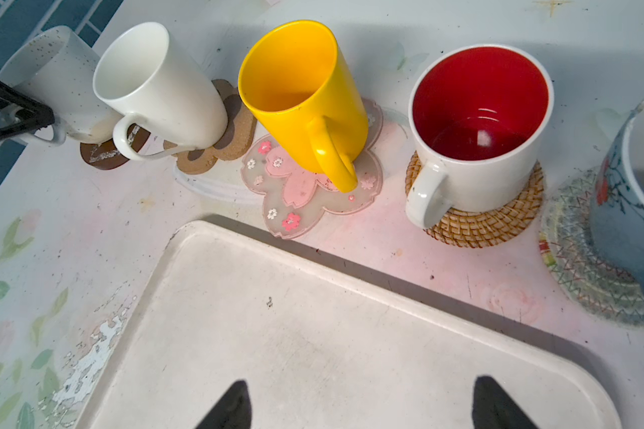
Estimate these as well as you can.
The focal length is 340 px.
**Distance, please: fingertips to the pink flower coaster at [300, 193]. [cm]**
24.8 cm.

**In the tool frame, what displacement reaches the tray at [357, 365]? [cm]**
Right 0.1 cm, down 13.2 cm, forward 11.6 cm.

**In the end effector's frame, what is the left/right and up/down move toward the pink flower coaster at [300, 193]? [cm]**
Left 5.4 cm, down 5.5 cm.

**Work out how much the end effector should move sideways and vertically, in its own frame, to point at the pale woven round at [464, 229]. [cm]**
Right 8.6 cm, down 5.2 cm.

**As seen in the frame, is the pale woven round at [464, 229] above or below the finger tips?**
Above.

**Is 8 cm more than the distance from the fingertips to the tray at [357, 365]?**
No.

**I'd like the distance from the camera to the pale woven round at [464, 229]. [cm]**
27.0 cm.

